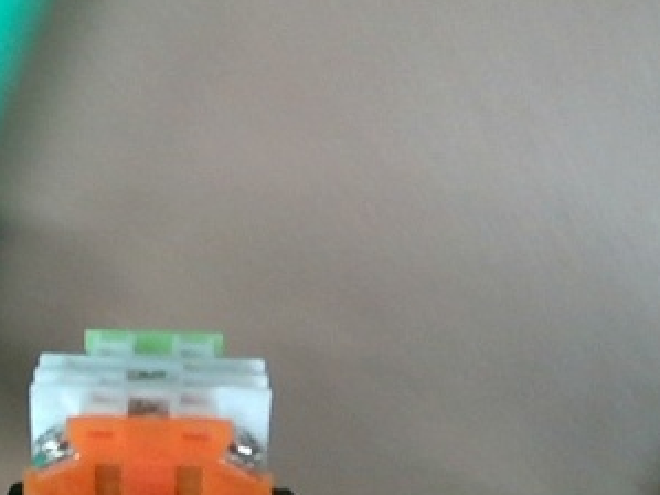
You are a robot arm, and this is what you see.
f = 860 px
Q1. What distance is point x=201, y=164 from the camera at? I need it in inches.
A1. 8.4 inches, roughly.

Q2. Camera distance of point x=290, y=235? I need it in inches.
A2. 8.7 inches, roughly.

Q3. Guess how far point x=316, y=43 is from the lens. I need it in inches.
A3. I'd say 8.3 inches.

Q4. How far apart, point to point, are point x=570, y=169 and point x=201, y=164? I need it in inches.
A4. It comes to 3.7 inches.

Q5. Depth of point x=367, y=352 from the viewer? I need it in inches.
A5. It's roughly 9.1 inches from the lens.

